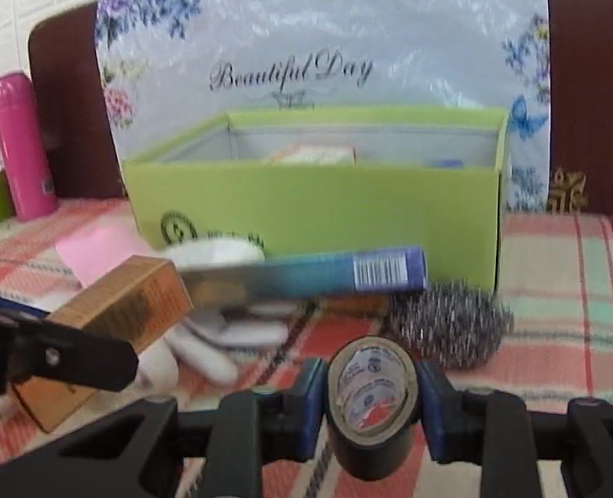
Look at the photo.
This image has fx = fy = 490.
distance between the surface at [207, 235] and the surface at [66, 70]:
377 millimetres
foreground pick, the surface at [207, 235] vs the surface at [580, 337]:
the surface at [580, 337]
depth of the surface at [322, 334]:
282 millimetres
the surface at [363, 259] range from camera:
249 millimetres
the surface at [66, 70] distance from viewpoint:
541 millimetres
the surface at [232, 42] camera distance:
442 millimetres
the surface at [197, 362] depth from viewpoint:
255 millimetres
